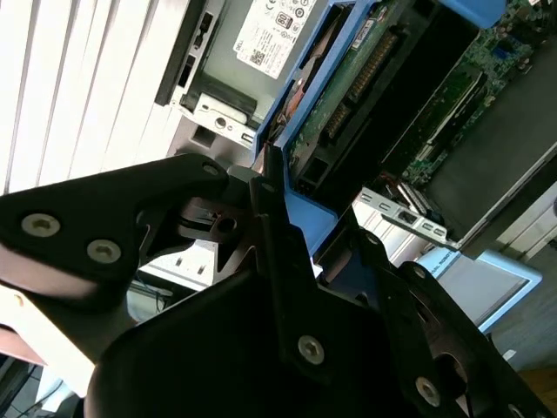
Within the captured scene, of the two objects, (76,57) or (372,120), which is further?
(76,57)

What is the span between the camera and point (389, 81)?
0.387 feet

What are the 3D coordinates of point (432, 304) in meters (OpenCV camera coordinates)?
(0.049, 0.031, 0.108)

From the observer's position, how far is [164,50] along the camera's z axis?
419 mm

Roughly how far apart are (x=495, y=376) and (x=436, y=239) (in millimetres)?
290

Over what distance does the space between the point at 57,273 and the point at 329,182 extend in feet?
0.318

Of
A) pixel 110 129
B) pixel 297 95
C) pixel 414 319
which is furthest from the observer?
pixel 110 129

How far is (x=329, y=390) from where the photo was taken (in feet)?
0.213

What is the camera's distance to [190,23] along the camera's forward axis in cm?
25.6

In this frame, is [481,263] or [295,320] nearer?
[295,320]

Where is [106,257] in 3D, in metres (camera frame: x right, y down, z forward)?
(-0.034, 0.010, 0.068)

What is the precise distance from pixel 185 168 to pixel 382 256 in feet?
0.240

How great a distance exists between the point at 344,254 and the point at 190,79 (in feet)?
0.707

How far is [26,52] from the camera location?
41.8 centimetres

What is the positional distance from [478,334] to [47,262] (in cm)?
11.3

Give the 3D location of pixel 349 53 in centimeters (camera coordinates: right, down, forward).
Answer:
(2.8, -5.9, 13.2)

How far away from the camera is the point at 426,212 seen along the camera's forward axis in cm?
37.6

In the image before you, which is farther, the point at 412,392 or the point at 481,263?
the point at 481,263

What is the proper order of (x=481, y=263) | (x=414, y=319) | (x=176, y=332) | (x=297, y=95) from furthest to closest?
(x=481, y=263) > (x=297, y=95) > (x=414, y=319) > (x=176, y=332)

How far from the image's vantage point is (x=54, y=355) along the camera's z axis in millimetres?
66

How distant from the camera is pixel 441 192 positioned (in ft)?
1.488

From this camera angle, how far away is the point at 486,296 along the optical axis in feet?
1.966

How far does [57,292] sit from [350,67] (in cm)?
11.4
